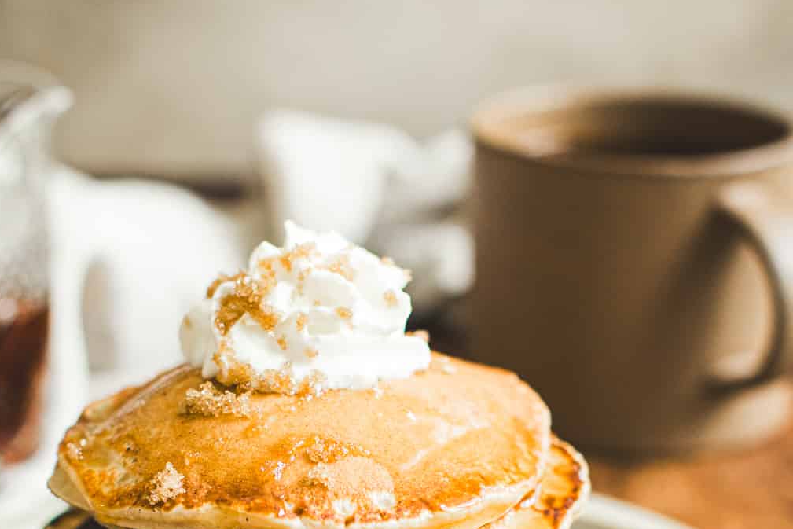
farther from camera: the point at (703,248) or the whipped cream dollop? Tell me briefly. -> Farther: the point at (703,248)
Range to the point at (783,225)? In inches, please. Tell me briefly. -> Approximately 22.3 inches.
If I'm looking through this camera, how far away is the point at (772,244)? In inches, please. Tell me briefly. -> Looks like 22.2 inches.
Checking: how far is the point at (211,494) from my camera right now? In inches, please. Tell me briefly. -> Estimated at 15.3 inches.
